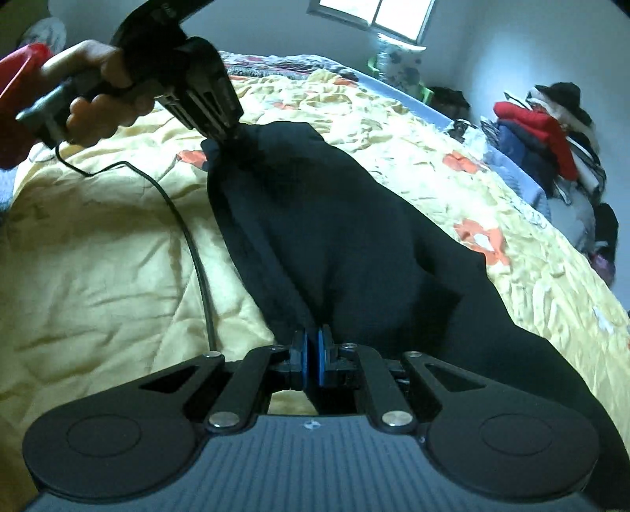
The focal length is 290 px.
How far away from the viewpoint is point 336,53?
187.0 centimetres

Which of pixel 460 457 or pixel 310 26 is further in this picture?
pixel 310 26

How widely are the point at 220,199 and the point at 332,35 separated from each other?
230.9cm

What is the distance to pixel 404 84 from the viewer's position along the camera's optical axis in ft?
6.328

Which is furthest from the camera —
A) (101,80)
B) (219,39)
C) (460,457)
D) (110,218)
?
(219,39)

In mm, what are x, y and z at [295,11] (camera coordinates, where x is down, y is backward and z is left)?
(-1826, -1535, 132)

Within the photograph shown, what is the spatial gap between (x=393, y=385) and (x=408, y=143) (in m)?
0.492

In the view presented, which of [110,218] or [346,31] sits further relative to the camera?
[346,31]

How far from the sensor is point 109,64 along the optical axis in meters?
0.132

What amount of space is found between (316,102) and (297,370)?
1.911ft

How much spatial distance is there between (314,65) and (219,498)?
130.1 centimetres

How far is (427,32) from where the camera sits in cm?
192.7

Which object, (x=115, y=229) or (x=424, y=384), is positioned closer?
(x=424, y=384)

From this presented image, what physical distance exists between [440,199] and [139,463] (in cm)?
37.6

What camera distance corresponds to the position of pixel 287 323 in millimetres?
161

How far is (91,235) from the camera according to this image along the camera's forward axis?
0.178m

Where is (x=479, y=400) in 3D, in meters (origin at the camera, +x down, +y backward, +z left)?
(0.033, -0.057, -0.040)

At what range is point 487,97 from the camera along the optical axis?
2048 mm

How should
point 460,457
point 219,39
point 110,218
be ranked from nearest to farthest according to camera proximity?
point 460,457 → point 110,218 → point 219,39

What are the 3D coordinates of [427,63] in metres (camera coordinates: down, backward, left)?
(-1.888, -2.133, -1.059)

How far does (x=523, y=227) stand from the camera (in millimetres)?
380

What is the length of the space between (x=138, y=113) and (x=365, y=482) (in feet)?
0.853

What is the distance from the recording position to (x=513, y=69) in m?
1.726
